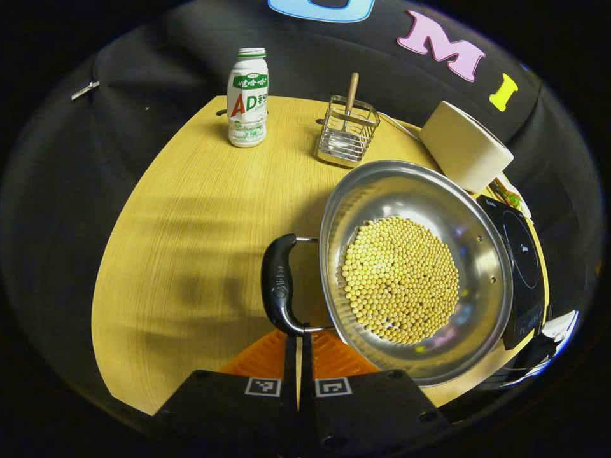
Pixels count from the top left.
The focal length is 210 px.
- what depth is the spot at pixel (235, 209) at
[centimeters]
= 23.9
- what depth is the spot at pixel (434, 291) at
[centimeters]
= 21.6
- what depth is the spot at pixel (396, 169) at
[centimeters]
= 23.1
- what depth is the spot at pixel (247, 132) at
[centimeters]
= 27.6
